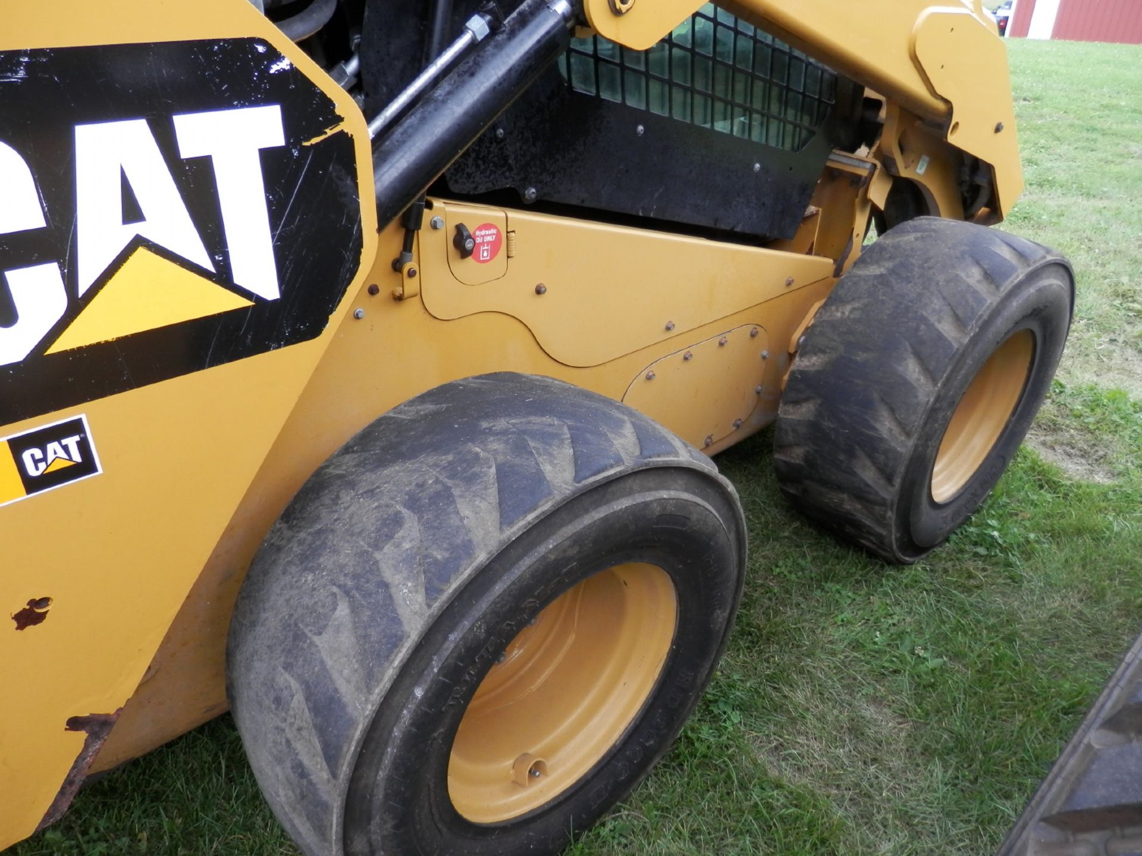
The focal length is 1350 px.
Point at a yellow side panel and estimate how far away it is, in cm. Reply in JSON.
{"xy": [609, 282], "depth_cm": 240.3}
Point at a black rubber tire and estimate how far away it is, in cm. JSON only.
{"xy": [913, 378], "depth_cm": 256.8}
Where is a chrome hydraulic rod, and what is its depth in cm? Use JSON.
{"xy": [432, 72], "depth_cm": 195.9}
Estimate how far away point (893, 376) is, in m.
2.576
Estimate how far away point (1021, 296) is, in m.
2.703
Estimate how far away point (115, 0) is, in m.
1.559
